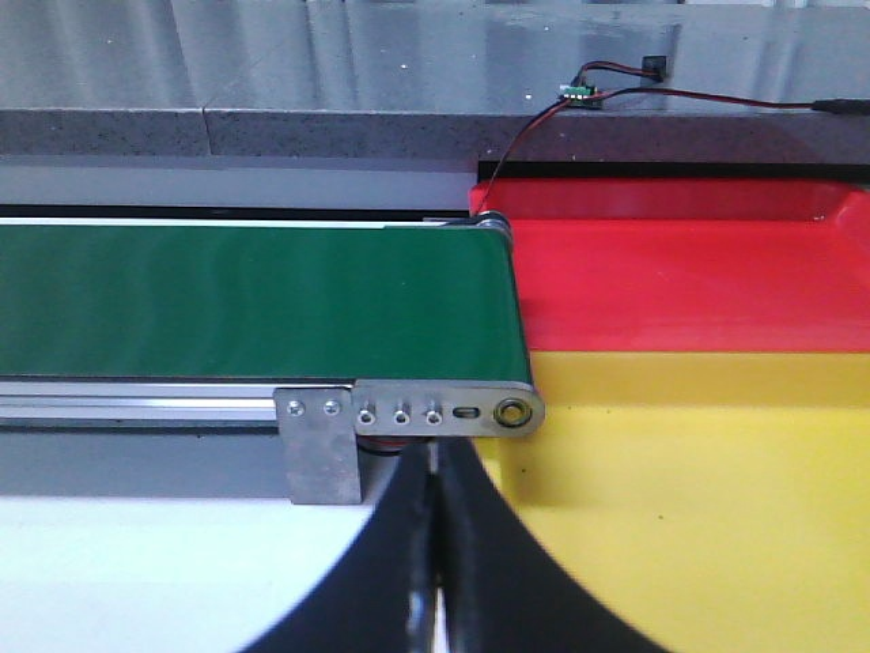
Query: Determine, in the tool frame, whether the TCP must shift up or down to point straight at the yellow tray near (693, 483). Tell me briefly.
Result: It's down in the gripper's frame.
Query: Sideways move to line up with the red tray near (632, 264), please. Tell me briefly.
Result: It comes to 5.8 inches to the right.
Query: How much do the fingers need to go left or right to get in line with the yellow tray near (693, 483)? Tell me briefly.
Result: Something like 4.8 inches to the right.
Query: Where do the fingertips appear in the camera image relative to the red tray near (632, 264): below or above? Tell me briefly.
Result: In the camera image, the fingertips are below the red tray near (632, 264).
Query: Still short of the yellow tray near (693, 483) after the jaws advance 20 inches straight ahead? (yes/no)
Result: No.
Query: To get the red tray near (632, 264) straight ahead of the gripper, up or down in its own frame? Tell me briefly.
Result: Go down.
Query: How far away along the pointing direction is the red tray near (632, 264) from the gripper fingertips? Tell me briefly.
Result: 15.6 inches along the approach axis.
